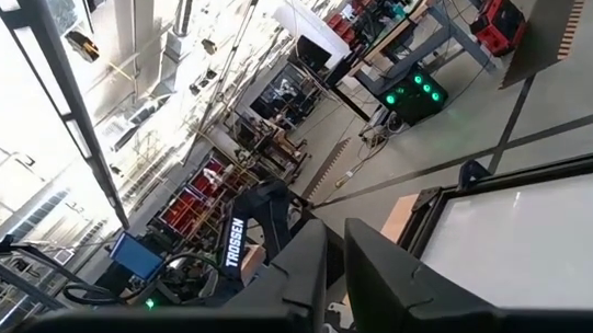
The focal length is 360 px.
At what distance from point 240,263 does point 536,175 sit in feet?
1.637

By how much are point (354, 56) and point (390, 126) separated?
0.898 m

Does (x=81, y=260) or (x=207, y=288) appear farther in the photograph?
(x=81, y=260)

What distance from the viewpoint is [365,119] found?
472.8cm

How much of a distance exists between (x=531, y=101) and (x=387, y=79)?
1586 millimetres

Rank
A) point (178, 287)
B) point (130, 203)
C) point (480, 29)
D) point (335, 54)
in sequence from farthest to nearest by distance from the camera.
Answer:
1. point (130, 203)
2. point (335, 54)
3. point (480, 29)
4. point (178, 287)

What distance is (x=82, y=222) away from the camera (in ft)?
15.663

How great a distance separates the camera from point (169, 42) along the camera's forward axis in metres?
4.747

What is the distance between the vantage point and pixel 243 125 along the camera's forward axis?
5.520m

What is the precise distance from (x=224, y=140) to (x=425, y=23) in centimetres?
324.0

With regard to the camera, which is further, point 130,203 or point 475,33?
point 130,203

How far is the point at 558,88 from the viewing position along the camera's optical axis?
2.159m

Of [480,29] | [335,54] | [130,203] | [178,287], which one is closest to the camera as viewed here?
[178,287]

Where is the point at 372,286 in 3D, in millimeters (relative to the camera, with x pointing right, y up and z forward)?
(16, -25, 74)

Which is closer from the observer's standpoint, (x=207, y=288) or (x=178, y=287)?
(x=207, y=288)

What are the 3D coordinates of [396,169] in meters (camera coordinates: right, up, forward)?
(0.941, -0.026, 3.348)

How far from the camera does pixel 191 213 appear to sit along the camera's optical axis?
17.057ft

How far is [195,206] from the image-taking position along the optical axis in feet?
17.144

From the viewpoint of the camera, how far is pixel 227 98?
5.351 m

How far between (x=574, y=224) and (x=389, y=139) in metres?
3.646

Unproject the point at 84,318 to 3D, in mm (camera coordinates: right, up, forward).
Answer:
(-20, -15, 34)

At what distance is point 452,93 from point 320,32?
163.9 cm

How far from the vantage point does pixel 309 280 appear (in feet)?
0.213
